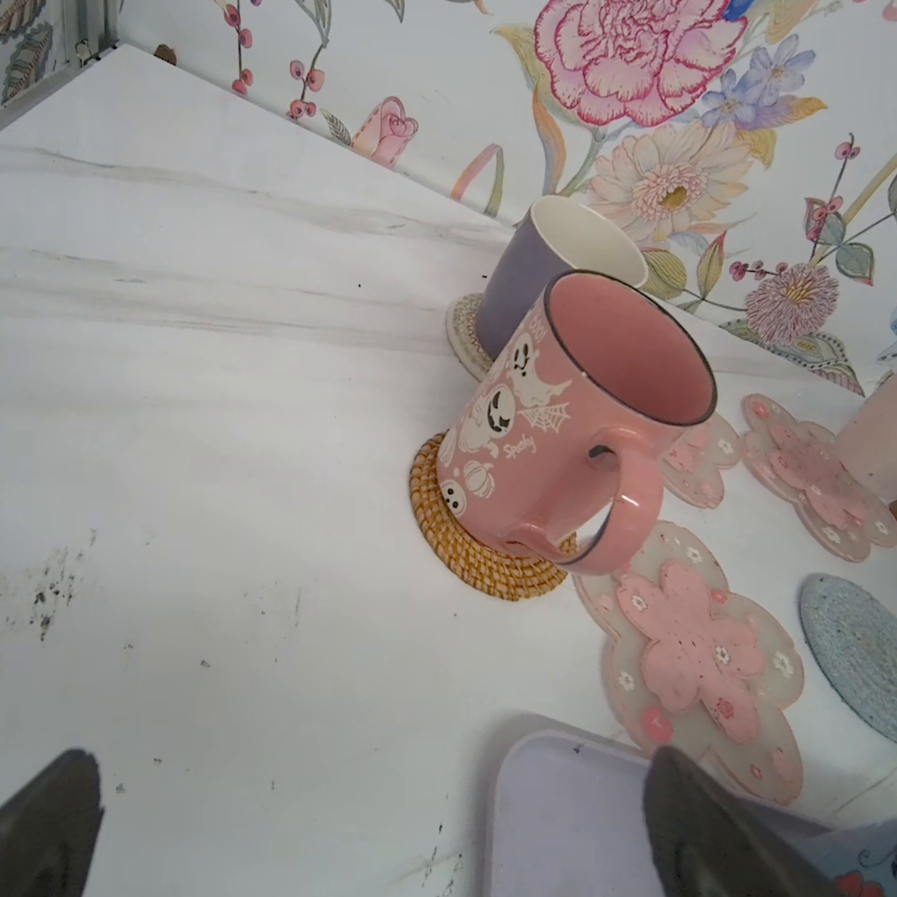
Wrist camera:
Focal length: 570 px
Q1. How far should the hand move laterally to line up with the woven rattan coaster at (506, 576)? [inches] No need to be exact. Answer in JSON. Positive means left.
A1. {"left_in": -3}

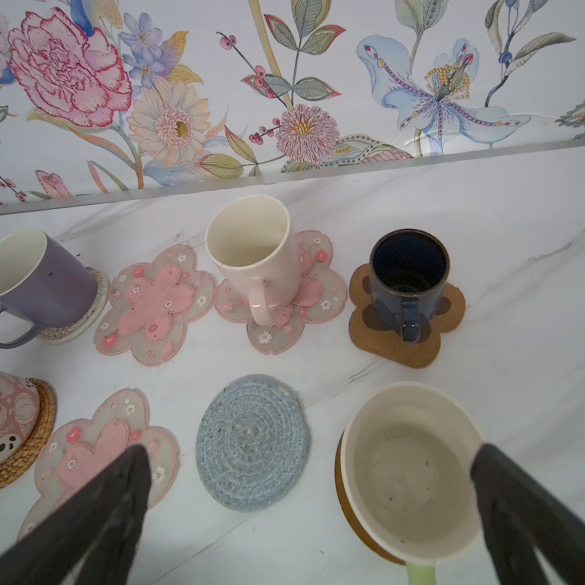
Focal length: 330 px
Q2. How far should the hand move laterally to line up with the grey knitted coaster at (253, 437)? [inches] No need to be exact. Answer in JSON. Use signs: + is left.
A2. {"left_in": 2}

